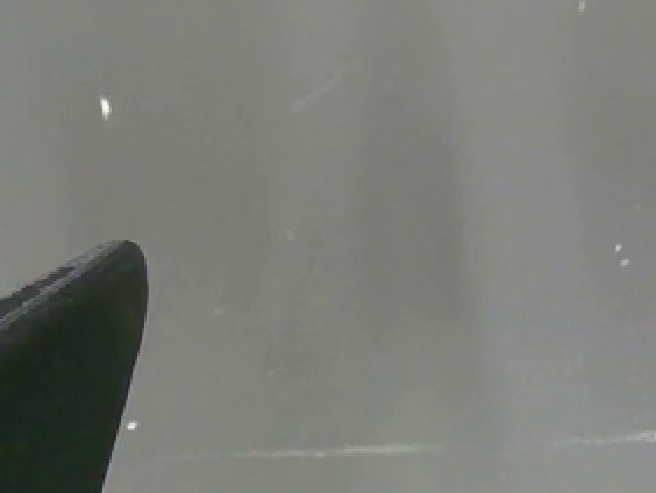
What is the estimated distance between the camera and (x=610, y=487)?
0.29 metres

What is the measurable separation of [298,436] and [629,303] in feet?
0.38

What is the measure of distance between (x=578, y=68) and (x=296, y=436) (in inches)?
6.02

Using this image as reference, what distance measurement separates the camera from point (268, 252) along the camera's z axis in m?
0.31

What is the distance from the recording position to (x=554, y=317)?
0.970ft

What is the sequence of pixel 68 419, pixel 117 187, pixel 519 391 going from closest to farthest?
pixel 68 419, pixel 519 391, pixel 117 187

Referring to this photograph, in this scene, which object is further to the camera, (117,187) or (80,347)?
(117,187)

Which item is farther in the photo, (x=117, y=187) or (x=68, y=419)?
(x=117, y=187)

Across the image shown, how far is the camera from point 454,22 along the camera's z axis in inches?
12.03

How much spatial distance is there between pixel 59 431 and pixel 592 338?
0.21m

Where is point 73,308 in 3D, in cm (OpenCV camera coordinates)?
(-3.3, 0.8, 12.5)

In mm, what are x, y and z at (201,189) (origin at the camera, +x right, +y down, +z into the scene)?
(-42, -20, 315)

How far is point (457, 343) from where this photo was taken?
300mm

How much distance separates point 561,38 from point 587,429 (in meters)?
0.13

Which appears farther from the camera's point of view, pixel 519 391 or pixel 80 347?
pixel 519 391

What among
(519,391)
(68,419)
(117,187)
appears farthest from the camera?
(117,187)

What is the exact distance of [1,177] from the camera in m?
0.33

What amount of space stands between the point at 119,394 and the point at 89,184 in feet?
0.62

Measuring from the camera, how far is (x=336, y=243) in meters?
0.31

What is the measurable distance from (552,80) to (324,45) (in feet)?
0.26

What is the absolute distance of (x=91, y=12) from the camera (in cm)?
32.5

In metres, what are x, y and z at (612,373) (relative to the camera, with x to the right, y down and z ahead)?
(0.092, 0.041, 0.292)

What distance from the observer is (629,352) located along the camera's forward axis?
0.29 meters
